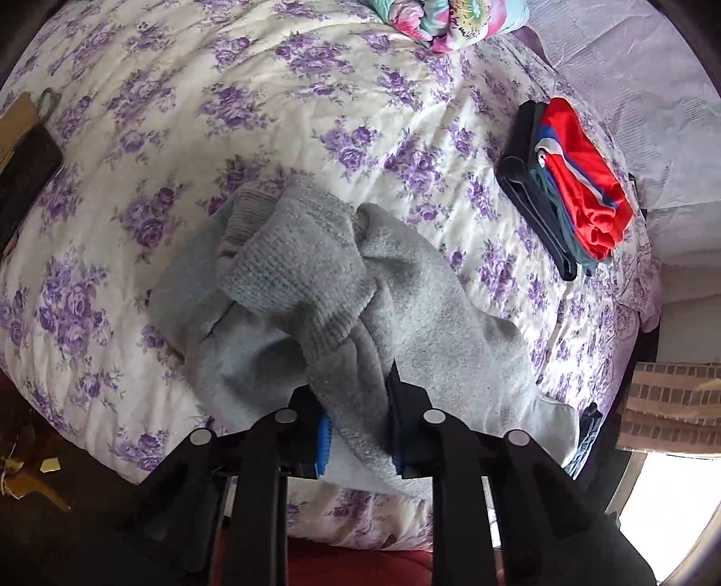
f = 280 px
What depth does the camera see the grey pants seen at 315,288 at? A rough figure will do.
10 centimetres
closer to camera: the point at 406,60 or the point at 537,185?
the point at 406,60
If you measured from the camera, would the point at 308,290 or the floral bedspread seen at 234,112 be closer?
the point at 308,290
From the camera, how far is the point at 444,167? A rough figure will do.
26 centimetres
